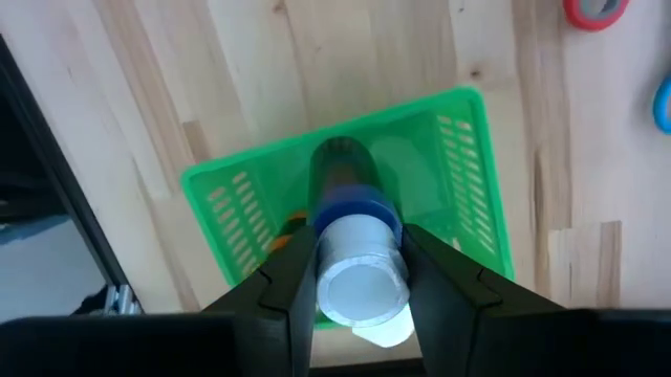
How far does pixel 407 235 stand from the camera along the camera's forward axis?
9.7 cm

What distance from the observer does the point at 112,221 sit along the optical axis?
260 mm

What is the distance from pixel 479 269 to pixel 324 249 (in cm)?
4.2

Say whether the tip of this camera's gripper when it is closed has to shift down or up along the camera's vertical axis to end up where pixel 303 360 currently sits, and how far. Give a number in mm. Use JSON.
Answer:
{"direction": "down", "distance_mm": 21}

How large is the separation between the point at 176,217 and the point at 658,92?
31.1 cm

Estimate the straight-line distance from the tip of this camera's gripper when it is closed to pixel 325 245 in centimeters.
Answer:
1.6

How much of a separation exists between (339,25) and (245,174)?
0.109 meters

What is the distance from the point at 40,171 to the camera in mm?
249

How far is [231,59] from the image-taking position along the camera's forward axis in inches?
8.24

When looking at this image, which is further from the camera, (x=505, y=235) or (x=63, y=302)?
(x=63, y=302)

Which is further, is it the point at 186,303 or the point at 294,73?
the point at 186,303

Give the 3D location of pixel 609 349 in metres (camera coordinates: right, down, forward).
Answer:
(0.030, 0.017, 0.036)

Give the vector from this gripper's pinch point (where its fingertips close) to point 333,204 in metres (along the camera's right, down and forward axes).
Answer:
(-0.010, -0.013, 0.002)

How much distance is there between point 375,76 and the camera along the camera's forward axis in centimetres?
20.3

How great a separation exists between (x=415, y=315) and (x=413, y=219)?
14.7 cm

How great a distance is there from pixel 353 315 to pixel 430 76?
15.4 cm

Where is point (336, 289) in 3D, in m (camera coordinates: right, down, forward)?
(0.001, 0.027, 0.092)

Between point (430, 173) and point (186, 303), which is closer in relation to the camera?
point (430, 173)

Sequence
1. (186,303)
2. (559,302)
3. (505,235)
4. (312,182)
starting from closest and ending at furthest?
(312,182)
(505,235)
(559,302)
(186,303)

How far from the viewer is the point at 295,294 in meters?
0.065

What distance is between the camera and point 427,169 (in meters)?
0.218

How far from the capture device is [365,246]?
9.2cm

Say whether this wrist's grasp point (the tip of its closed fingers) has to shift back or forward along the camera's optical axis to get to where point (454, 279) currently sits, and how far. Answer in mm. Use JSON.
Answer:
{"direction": "back", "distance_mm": 40}

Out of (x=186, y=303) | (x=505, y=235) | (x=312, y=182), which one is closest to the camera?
(x=312, y=182)

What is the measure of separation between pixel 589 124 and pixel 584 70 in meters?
0.031

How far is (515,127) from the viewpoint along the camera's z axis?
0.204 m

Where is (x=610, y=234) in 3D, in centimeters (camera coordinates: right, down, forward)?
(18.1, 3.0, 22.0)
